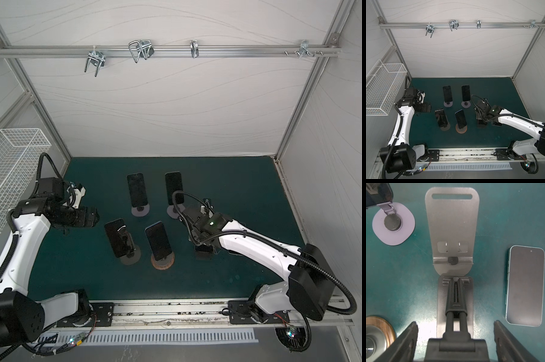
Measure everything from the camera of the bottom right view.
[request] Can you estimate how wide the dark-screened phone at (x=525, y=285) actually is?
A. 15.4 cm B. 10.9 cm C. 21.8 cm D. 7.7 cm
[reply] D
